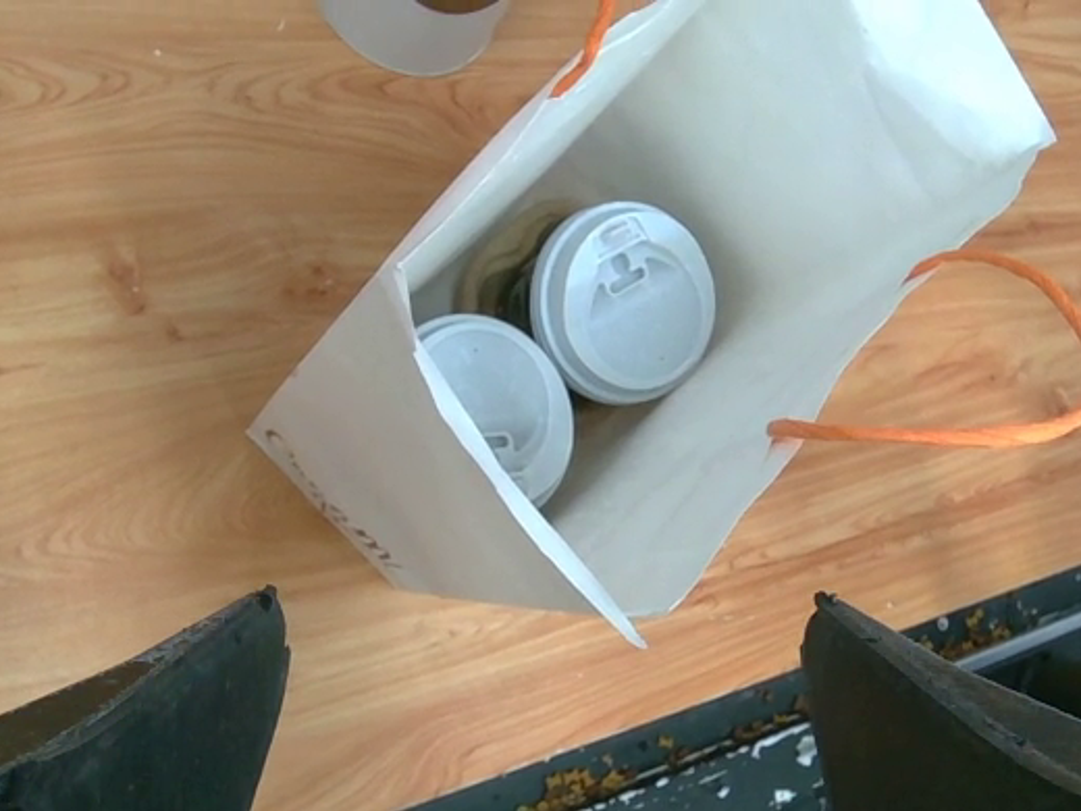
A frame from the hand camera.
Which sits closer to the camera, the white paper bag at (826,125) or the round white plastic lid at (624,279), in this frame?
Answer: The white paper bag.
